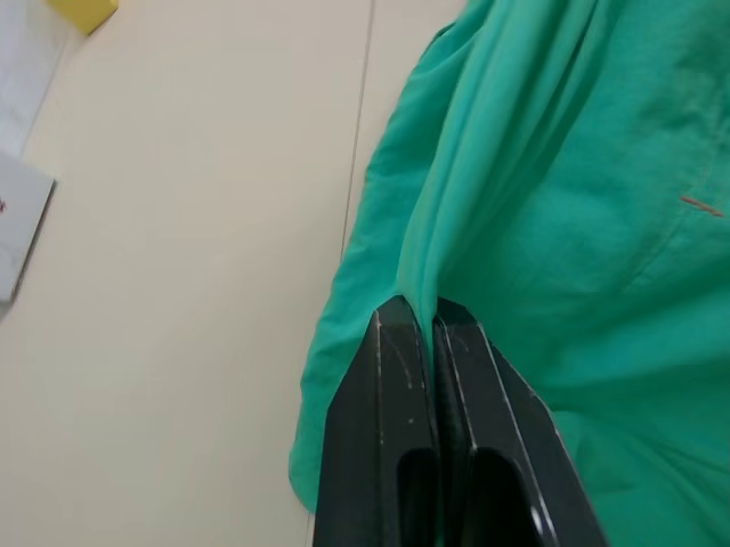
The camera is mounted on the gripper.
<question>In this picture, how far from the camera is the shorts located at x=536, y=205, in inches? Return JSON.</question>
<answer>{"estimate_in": 4.0}</answer>
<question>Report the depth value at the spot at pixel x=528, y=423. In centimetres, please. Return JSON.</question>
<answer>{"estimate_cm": 6.0}</answer>
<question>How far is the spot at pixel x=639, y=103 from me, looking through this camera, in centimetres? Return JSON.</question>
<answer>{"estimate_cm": 9.7}</answer>
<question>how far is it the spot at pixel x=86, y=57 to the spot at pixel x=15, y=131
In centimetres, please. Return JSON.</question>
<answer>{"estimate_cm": 13.2}</answer>
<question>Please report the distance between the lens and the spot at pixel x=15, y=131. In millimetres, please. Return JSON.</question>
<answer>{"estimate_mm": 463}</answer>
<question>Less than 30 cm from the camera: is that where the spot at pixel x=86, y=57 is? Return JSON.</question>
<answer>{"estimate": false}</answer>
